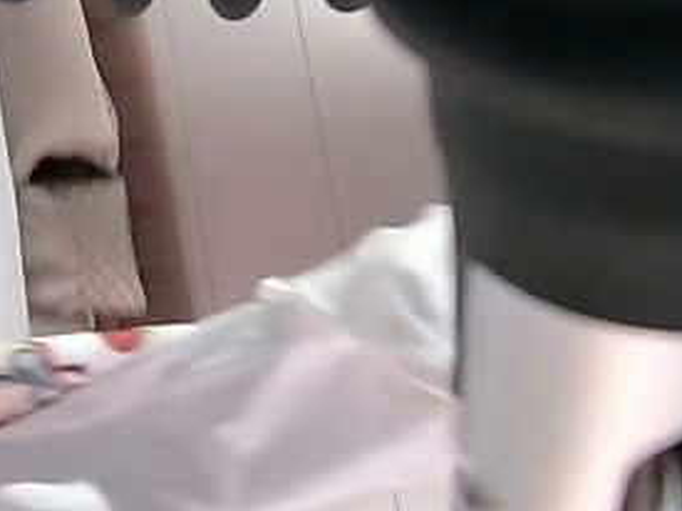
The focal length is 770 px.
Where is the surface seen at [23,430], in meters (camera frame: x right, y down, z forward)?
(-0.147, 0.082, 0.343)

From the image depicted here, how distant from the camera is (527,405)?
0.10 m

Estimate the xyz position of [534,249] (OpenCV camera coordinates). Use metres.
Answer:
(0.020, -0.001, 0.087)

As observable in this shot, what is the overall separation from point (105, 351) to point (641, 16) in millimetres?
337

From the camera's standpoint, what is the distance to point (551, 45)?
2.78 inches

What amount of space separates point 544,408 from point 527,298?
1.6 centimetres

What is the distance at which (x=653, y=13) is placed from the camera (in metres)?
0.07

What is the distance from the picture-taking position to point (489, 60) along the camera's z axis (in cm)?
7.3

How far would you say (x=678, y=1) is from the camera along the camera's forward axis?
6.5 cm

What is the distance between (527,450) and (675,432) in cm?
1.8

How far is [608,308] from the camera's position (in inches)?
3.43

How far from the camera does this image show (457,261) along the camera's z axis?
3.94 inches

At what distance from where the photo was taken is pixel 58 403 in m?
0.35

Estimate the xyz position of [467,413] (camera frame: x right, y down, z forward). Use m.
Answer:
(0.017, 0.022, 0.114)

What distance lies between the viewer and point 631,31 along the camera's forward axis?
6.8 centimetres
